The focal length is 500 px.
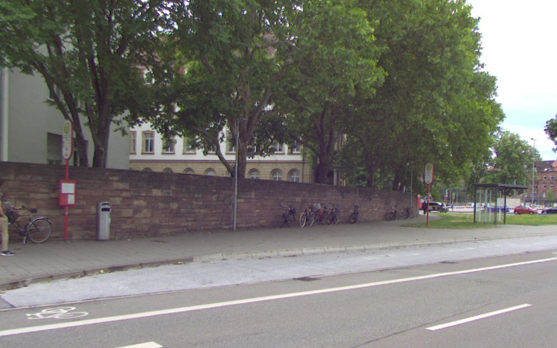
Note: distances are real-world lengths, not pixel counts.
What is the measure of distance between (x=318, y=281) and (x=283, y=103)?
10.5 meters

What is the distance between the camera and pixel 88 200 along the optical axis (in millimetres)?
16013

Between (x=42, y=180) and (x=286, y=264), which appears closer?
(x=286, y=264)

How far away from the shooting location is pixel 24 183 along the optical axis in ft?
47.5

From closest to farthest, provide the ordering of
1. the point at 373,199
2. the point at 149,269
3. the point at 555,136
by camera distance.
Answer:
the point at 149,269 < the point at 373,199 < the point at 555,136

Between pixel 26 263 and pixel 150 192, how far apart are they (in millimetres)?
7210

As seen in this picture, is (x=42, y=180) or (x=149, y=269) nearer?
(x=149, y=269)

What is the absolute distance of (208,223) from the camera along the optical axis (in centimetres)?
2018

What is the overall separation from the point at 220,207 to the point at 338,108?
13950 millimetres

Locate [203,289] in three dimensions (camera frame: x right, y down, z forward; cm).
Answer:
(-141, 209, 934)

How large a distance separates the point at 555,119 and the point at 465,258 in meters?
44.6

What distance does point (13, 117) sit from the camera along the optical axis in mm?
22021

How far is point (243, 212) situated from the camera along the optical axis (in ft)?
72.2

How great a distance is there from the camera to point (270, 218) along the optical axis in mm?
23669

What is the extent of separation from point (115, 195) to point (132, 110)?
14.2 feet

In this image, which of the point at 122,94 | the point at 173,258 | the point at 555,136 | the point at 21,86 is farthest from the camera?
the point at 555,136

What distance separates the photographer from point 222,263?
12921 mm

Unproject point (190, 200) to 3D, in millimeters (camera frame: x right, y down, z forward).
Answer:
(-3391, 983, 19449)

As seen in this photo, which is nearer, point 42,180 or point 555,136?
point 42,180

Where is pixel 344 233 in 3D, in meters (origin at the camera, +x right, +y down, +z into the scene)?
(2.85, 2.45, 21.63)

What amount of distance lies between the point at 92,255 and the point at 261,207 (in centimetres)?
1130

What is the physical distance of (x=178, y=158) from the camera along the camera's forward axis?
65.2m

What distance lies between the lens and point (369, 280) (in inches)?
426
